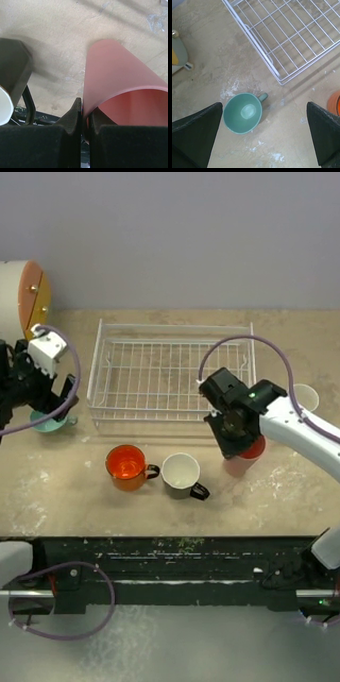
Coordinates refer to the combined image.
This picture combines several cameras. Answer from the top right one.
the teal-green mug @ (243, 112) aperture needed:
9 centimeters
